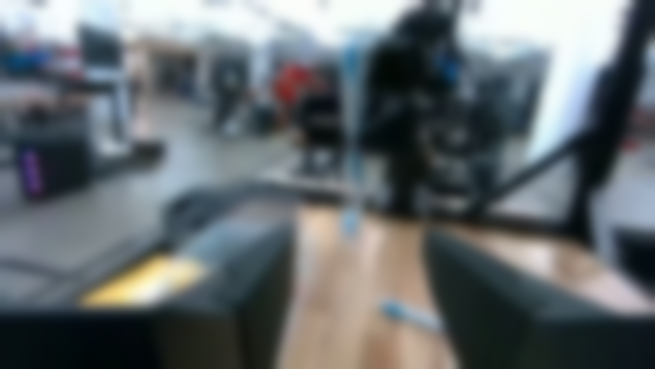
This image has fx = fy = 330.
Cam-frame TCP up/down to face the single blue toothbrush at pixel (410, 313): down
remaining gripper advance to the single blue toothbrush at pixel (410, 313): 0.231m
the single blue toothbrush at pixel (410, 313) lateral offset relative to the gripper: right: 0.088m
